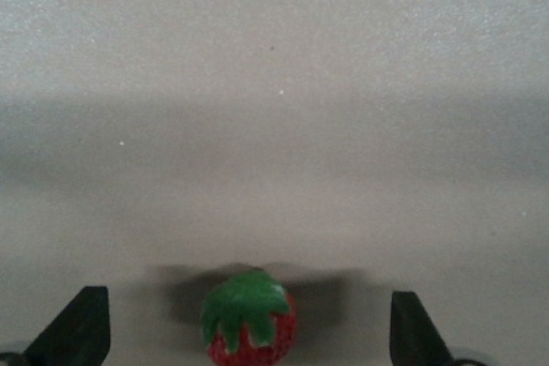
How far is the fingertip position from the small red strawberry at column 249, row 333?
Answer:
2.4 cm
